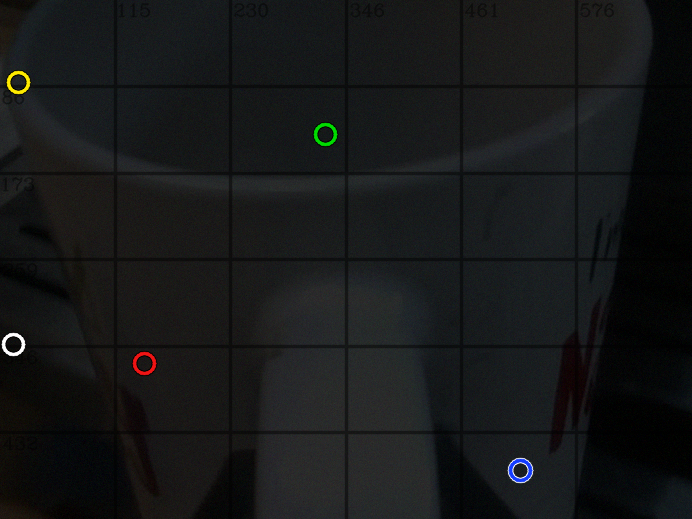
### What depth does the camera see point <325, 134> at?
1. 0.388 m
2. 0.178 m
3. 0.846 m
2

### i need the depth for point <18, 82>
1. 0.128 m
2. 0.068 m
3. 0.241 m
1

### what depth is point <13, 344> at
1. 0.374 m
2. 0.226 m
2

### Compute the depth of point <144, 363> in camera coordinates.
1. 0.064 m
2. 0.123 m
2

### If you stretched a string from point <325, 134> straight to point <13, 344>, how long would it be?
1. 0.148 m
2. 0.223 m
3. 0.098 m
3

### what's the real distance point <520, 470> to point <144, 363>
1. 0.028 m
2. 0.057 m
2

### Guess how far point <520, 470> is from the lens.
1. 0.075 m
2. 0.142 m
2

